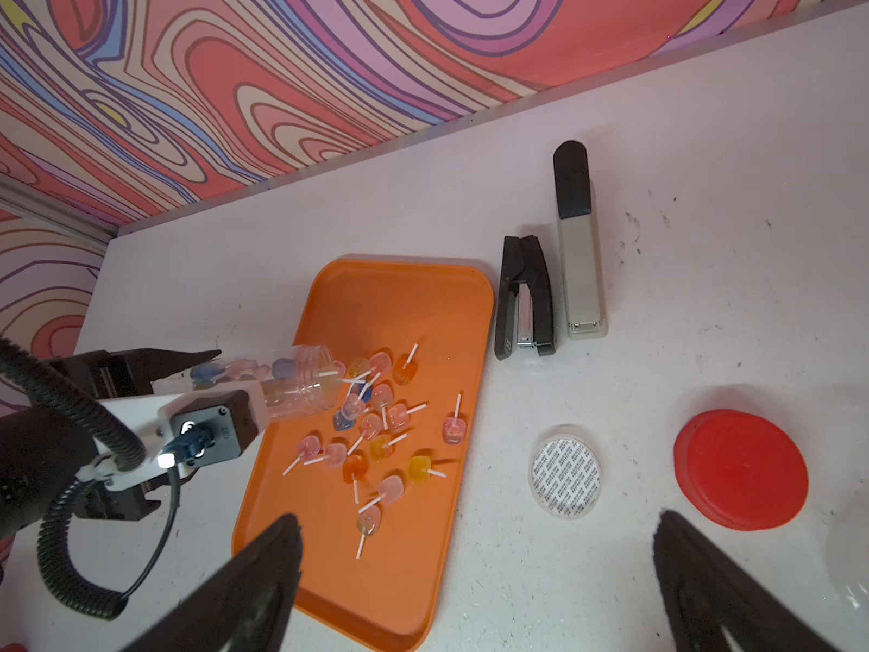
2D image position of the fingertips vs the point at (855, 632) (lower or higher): higher
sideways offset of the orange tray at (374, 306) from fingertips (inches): left by 4.6
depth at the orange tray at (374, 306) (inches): 15.4
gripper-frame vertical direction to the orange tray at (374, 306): down
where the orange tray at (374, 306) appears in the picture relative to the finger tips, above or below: above
